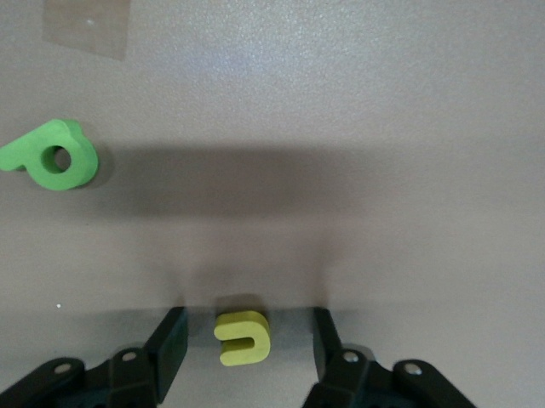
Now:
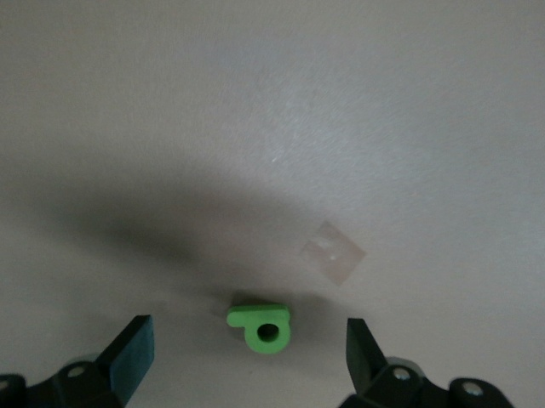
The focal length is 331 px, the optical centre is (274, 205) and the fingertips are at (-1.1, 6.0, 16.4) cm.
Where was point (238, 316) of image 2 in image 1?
[8, 152]
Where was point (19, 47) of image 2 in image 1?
out of view
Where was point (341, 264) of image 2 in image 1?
[106, 25]
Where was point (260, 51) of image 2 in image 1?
out of view
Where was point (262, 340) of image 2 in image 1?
[54, 172]
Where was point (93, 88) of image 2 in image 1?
out of view
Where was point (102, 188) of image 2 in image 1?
out of view
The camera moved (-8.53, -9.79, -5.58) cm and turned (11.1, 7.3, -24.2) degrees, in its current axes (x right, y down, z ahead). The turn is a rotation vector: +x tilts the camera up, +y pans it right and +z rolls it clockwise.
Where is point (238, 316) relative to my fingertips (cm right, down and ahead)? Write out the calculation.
In image 1: (8, 152)
Lens distortion: small
Corrected for the turn = (8, 152) rotated by (-11.1, -7.3, 24.2) degrees = (-17, 93)
Disparity in x = -17 - 238 = -255 px
Pixels from centre = -17 - 274 = -291 px
Depth = (focal length * move right - pixels from centre * move ahead) / disparity = (331 * (-8.53) - (-291) * (-5.58)) / (-255) = (-2823.43 - 1623.78) / (-255) = -4447.21 / (-255) = 17.4 cm
Right of the camera = (x - centre x) * depth / focal length = (238 - 274) * 17.4 / 331 = -1.9 cm
Down from the camera = (y - centre y) * depth / focal length = (316 - 205) * 17.4 / 331 = 5.8 cm
From the fingertips = (right, down, depth) - fingertips = (-1.9, 5.8, 17.4) - (-1.1, 6.0, 16.4) = (-0.8, -0.2, 1.0) cm
Between the fingers? maybe
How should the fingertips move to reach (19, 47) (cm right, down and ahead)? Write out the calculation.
In image 1: out of view, so can't triangulate
Estimated depth ≈ 15.8 cm
Right of the camera ≈ -12.3 cm
Down from the camera ≈ -7.7 cm
From the fingertips = (right, down, depth) - fingertips = (-12.3, -7.7, 15.8) - (-1.1, 6.0, 16.4) = (-11.2, -13.7, -0.6) cm
Between the fingers? no
